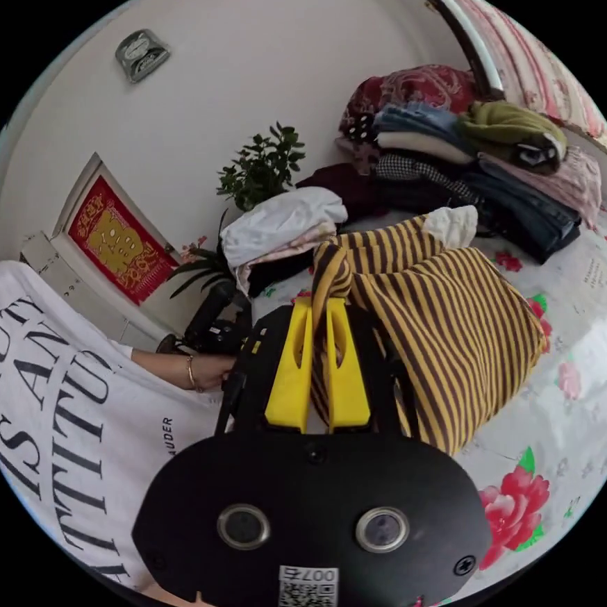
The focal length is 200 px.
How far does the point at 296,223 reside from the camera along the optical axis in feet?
2.255

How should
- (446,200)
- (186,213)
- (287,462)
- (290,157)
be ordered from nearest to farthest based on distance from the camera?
(287,462), (446,200), (290,157), (186,213)

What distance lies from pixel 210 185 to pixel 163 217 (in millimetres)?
530

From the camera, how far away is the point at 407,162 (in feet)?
2.078

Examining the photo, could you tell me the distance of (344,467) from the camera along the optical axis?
4.1 centimetres

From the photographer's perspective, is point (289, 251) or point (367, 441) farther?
point (289, 251)

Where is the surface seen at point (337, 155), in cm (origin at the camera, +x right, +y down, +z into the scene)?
(28.6, -126.3, 139.0)

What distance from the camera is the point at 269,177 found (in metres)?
0.959

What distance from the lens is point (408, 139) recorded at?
21.35 inches

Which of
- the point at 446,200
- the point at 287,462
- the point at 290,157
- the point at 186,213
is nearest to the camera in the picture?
the point at 287,462

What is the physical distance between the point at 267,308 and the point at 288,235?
305 millimetres

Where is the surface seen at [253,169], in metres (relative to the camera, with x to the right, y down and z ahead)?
(-0.291, -0.773, 0.962)

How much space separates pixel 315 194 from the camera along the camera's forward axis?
2.524ft

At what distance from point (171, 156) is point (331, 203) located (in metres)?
1.484

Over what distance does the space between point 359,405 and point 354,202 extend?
3.039 ft

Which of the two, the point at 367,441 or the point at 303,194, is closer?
the point at 367,441

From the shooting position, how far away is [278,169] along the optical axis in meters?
0.949

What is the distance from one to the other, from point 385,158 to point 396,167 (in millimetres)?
70

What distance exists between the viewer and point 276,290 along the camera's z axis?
851 millimetres

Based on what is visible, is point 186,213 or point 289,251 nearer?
point 289,251

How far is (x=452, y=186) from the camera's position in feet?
1.867

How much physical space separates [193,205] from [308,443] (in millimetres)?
1893

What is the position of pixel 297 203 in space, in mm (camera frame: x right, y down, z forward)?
(-26, -411, 746)
